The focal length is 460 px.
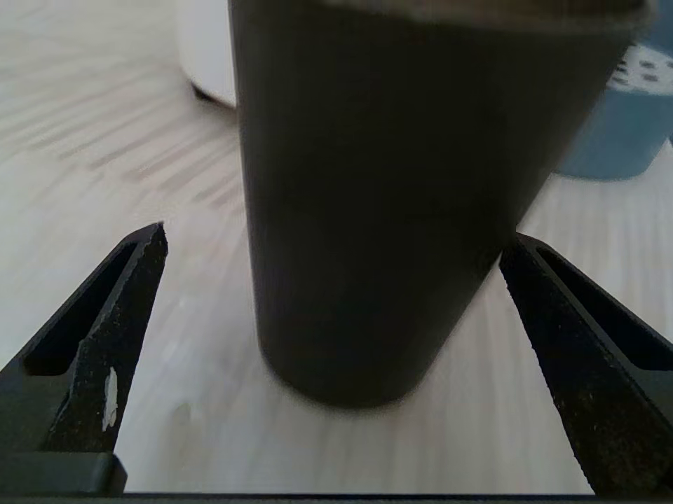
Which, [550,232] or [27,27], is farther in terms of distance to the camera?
[27,27]

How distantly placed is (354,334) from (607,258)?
0.550 ft

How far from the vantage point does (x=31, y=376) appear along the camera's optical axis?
73 millimetres

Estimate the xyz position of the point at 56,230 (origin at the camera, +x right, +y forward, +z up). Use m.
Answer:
(-0.133, 0.205, 0.010)

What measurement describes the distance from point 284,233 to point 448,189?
0.040 metres

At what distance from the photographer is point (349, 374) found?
0.455 feet

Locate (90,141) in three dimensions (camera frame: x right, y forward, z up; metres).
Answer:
(-0.153, 0.272, 0.070)

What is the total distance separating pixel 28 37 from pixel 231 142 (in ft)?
0.927

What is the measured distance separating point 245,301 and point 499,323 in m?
0.105

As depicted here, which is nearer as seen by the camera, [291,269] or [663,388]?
[663,388]

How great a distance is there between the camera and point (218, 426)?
14.4cm

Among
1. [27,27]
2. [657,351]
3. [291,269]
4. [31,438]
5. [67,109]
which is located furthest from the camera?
[27,27]

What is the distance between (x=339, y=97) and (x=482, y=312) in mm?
141

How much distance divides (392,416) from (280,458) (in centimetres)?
4.1

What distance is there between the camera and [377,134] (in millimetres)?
85

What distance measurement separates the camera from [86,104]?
31.0 cm

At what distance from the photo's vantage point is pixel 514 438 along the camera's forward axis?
0.156 metres

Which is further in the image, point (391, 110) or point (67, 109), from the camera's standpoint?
point (67, 109)

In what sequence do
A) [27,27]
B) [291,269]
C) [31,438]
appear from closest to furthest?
[31,438], [291,269], [27,27]

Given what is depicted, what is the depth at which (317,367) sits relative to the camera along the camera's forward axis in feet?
0.459

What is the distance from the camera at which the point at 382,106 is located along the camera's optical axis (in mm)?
81

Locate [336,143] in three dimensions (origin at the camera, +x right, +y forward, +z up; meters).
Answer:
(0.000, 0.089, 0.021)

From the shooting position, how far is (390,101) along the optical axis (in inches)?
3.16
